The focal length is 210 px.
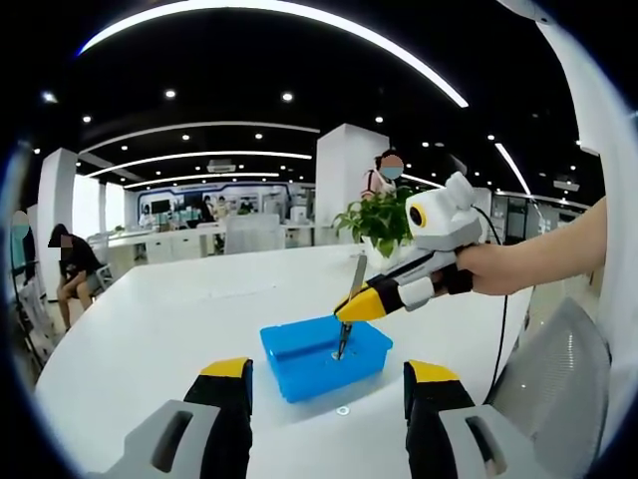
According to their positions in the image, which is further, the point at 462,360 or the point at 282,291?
the point at 282,291

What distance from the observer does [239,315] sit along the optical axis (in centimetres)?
44.6

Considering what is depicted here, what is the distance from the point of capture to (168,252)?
2114 millimetres

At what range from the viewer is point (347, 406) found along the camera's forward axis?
0.220 metres

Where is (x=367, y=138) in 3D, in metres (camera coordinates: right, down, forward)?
(0.653, -2.107, 3.204)

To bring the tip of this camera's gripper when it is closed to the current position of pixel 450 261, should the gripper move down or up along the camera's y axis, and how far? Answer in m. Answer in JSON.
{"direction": "up", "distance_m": 0.056}

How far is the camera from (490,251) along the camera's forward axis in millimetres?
172

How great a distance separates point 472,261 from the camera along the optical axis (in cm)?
17.9

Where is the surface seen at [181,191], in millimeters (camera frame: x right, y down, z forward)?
(-3831, -1758, 4259)

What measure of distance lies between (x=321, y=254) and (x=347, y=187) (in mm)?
2456

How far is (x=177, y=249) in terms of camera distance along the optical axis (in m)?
2.169

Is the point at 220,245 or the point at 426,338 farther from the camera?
the point at 220,245

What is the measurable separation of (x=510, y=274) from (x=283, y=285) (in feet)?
1.955

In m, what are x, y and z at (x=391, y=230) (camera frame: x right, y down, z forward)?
(0.226, -0.107, 0.749)

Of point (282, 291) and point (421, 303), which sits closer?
point (421, 303)

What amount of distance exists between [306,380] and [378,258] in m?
0.687

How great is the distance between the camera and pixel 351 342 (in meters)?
0.361

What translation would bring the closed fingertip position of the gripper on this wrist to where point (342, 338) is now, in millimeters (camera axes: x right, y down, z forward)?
(10, 28, 102)

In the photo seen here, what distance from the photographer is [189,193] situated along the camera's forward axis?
4.338m

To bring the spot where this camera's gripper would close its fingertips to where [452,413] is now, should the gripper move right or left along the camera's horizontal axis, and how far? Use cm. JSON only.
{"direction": "right", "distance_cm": 3.9}

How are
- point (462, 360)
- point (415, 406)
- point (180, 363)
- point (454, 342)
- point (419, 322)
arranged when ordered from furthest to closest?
point (419, 322)
point (454, 342)
point (462, 360)
point (180, 363)
point (415, 406)

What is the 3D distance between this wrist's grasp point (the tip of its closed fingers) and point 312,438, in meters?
0.153

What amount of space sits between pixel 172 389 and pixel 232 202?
5284 millimetres

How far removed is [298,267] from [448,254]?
69.9 centimetres

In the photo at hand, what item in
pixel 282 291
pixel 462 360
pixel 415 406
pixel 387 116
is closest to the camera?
pixel 415 406

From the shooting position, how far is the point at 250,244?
1684 millimetres

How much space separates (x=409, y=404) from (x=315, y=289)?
0.558 m
